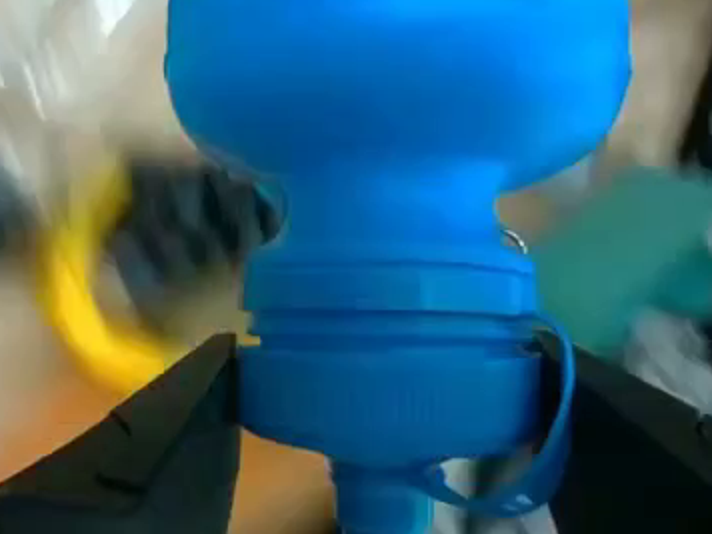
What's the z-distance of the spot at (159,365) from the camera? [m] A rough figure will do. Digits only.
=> 0.37
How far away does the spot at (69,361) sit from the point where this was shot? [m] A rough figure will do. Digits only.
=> 0.37
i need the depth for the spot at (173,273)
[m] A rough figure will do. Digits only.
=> 0.35
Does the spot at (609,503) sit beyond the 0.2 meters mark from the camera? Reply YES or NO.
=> NO.
